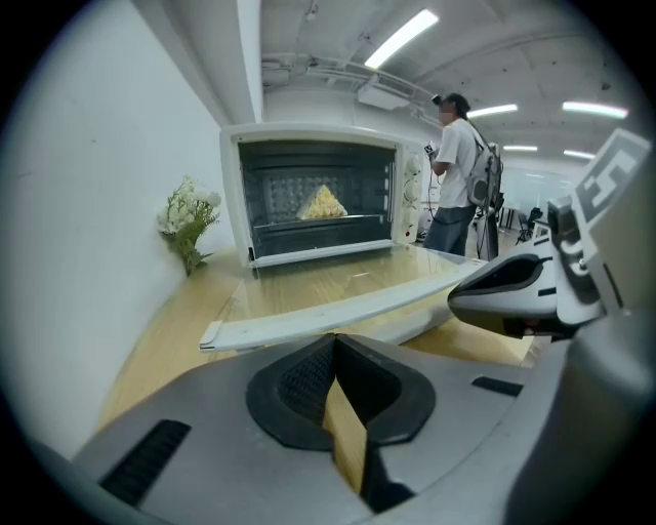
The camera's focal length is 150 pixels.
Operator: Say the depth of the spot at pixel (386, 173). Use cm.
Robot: 33.0 centimeters
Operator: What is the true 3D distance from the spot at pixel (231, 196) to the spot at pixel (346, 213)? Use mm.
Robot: 239 millimeters
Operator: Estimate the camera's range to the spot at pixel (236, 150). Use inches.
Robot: 7.7 inches
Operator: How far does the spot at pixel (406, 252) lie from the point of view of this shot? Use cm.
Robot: 37.5 centimeters
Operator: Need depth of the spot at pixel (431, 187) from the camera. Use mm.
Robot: 3440 millimeters
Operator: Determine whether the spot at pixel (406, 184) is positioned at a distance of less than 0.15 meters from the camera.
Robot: no
